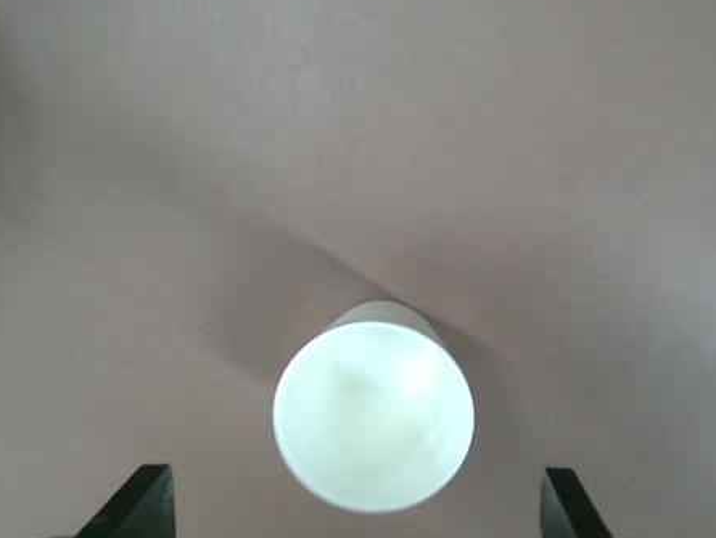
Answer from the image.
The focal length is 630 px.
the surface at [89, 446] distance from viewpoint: 343 mm
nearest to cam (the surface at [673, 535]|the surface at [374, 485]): the surface at [374, 485]
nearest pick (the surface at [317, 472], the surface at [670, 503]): the surface at [317, 472]
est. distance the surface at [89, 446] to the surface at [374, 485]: 177 mm
